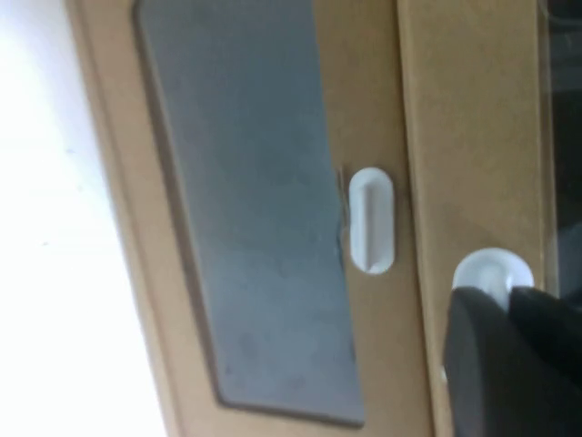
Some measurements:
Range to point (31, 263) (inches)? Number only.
8.3
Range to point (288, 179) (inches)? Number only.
7.8
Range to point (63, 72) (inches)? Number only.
8.6
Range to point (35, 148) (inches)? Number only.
8.4
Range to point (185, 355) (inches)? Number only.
9.8
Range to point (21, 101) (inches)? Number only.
8.2
